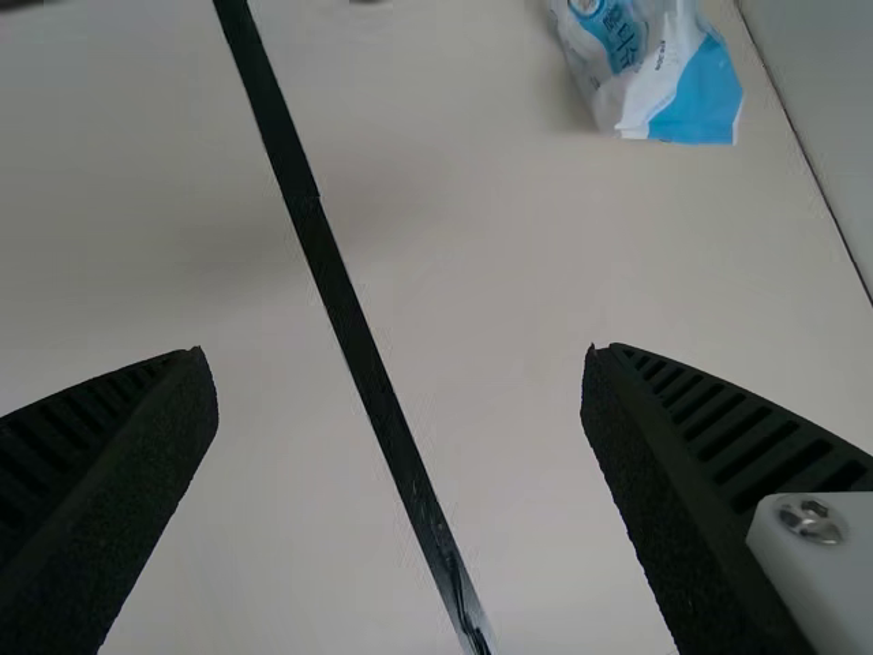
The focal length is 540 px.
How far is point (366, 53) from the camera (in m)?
0.318
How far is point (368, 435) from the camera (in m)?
0.292
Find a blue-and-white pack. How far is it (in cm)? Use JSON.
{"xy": [649, 64], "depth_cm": 29.0}
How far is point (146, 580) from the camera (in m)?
0.271
